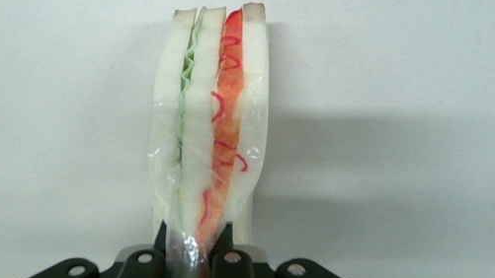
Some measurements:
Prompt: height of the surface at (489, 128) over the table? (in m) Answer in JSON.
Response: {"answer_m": 0.000}

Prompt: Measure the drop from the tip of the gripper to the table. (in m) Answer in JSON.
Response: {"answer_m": 0.077}

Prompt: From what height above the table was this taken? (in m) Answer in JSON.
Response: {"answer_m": 0.231}

